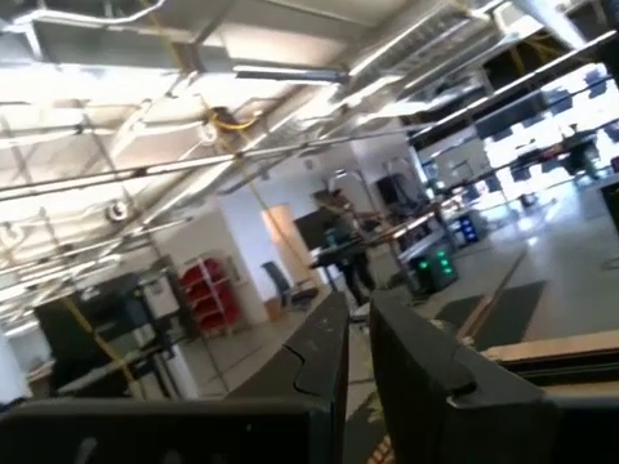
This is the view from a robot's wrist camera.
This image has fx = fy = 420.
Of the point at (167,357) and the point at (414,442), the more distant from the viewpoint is the point at (167,357).
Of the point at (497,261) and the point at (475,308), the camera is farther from the point at (497,261).
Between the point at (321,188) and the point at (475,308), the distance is 2.91 m.
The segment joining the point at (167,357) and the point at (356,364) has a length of 1.86 m.
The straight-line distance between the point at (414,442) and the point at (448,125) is 6.04 m.
